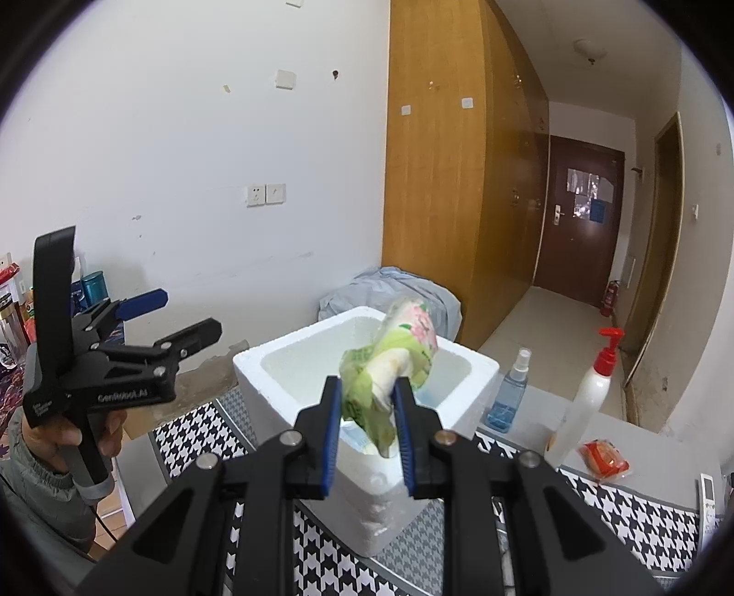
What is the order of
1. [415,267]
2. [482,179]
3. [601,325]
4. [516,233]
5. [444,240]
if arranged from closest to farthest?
1. [482,179]
2. [444,240]
3. [415,267]
4. [516,233]
5. [601,325]

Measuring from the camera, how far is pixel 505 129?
122.4 cm

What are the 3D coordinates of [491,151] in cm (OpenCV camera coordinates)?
(60.6, -79.1, 111.7)

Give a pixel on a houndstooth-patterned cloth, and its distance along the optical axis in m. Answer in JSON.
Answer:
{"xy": [197, 431], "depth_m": 0.326}

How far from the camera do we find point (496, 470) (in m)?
0.063

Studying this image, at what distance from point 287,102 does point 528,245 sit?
2.541 metres

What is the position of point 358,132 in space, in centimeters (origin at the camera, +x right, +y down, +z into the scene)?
(-4.6, -92.2, 123.3)

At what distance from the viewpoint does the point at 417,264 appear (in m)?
1.548

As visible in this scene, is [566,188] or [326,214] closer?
[326,214]

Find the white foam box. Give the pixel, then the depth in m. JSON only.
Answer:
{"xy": [257, 366], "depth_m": 0.220}

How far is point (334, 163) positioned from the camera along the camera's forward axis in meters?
1.200

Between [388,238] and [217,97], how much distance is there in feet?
3.943

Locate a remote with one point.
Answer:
(708, 494)

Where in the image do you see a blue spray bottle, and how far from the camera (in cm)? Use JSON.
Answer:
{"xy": [507, 394], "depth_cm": 33.5}

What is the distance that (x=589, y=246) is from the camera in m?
2.606

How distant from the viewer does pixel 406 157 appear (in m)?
1.354

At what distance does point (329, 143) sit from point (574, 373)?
213.9 cm

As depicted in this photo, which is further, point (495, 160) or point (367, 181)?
point (367, 181)

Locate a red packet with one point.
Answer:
(603, 458)

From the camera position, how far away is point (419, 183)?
136.2cm

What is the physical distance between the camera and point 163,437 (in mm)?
300

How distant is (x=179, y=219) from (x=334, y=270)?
82.0cm
